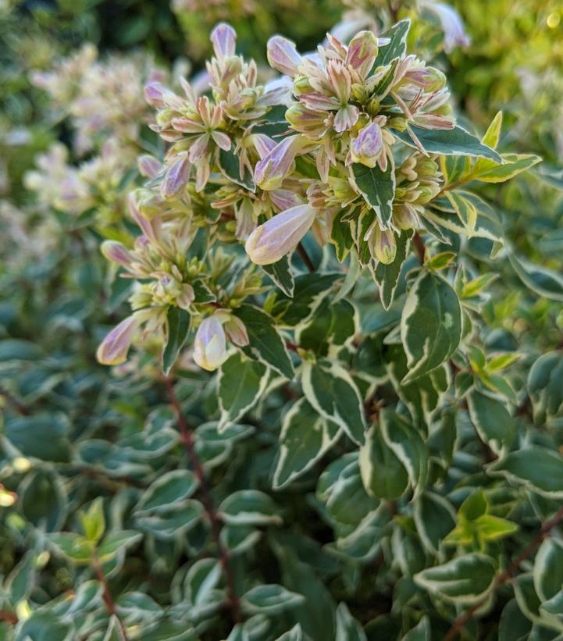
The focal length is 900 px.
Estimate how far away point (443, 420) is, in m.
0.263
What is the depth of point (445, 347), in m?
0.217
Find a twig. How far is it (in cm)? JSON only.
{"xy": [206, 500], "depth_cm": 31.1}
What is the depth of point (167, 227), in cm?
22.9
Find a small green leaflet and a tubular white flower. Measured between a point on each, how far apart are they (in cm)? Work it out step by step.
Small green leaflet: pixel (429, 325), depth ≈ 21.9 cm
Tubular white flower: pixel (279, 234), depth ≈ 20.2 cm
Offset across the image ≈ 4.2 cm
Depth offset = 21.9 - 20.2 = 1.7 cm
Distance = √(offset across the image² + depth offset²) = √(4.2² + 1.7²) = 4.5 cm
